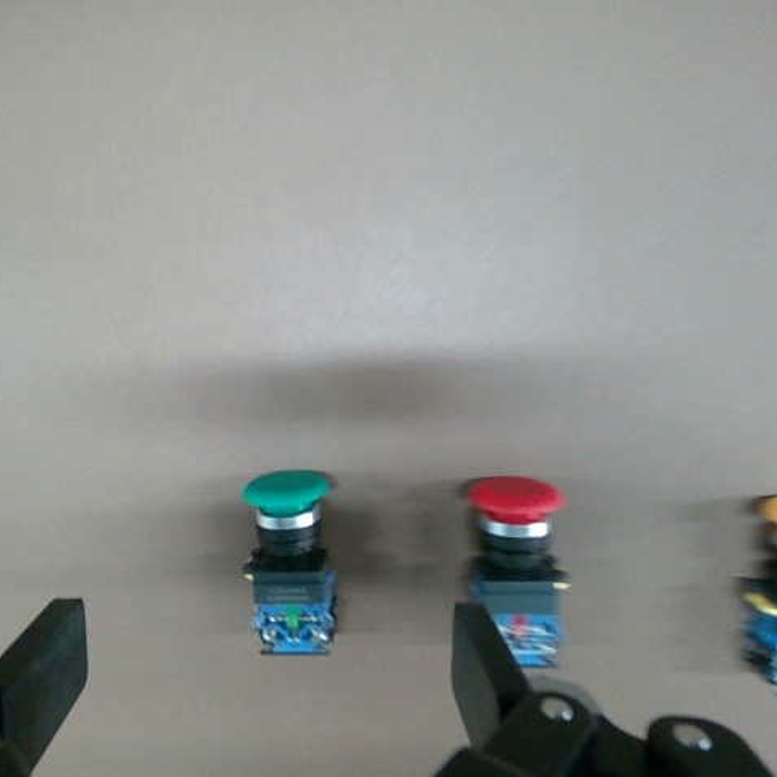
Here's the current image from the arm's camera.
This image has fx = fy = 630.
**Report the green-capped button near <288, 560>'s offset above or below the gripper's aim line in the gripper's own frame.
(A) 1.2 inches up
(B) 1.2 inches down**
B

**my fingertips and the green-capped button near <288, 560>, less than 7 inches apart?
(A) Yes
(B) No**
A

